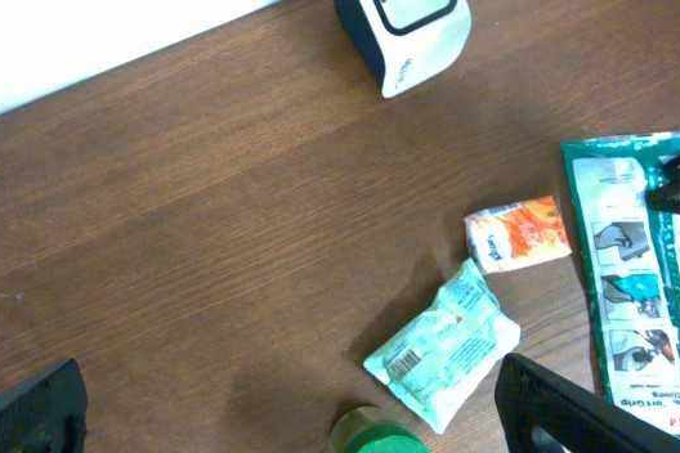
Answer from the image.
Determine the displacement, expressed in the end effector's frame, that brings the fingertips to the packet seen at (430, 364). 0.112m to the right, 0.173m down, 0.188m forward.
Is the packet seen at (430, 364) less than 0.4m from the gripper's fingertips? Yes.
